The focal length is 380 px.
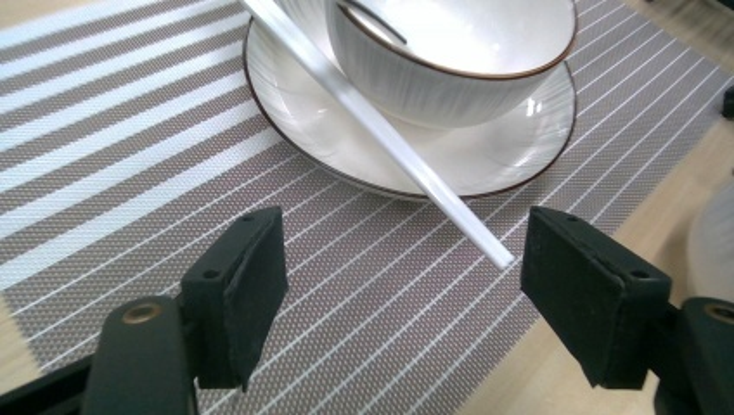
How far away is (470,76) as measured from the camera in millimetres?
140

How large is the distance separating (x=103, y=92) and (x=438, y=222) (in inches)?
7.56

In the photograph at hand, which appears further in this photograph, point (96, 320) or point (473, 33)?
point (473, 33)

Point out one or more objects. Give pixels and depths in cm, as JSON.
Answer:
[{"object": "bowl", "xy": [450, 52], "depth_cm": 20.0}, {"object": "white chopstick", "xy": [381, 130], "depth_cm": 16.6}]

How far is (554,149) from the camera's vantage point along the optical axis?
18.9 centimetres

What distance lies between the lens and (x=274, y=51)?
20.6 cm

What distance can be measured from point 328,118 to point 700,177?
0.782ft

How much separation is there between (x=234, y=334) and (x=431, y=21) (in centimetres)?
19.5

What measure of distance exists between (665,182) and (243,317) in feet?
0.87

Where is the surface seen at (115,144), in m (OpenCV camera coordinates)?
(-0.126, -0.032, 0.187)

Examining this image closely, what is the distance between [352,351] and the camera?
0.16 metres

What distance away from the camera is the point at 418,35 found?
0.20m

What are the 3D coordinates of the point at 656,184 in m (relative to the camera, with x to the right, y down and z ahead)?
(0.178, -0.014, 0.229)

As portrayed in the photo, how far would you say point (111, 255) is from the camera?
0.16m

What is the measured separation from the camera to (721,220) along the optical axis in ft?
0.52

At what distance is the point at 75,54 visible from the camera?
209 mm

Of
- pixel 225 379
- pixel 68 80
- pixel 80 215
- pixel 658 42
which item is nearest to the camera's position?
pixel 225 379

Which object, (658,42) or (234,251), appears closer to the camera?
(234,251)
